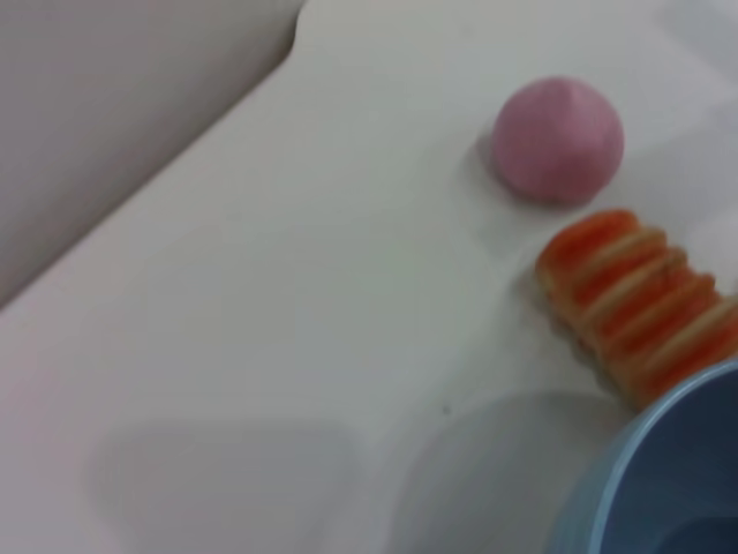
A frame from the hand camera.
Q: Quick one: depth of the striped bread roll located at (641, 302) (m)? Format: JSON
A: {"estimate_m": 0.294}
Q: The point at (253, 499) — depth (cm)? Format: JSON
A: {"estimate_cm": 28.5}
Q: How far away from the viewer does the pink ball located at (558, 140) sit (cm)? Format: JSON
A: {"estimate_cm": 33.7}
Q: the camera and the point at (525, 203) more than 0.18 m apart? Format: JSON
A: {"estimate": true}
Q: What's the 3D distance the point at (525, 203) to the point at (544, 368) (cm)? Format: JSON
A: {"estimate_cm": 9.4}
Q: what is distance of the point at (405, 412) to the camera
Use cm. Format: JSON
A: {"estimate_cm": 30.4}
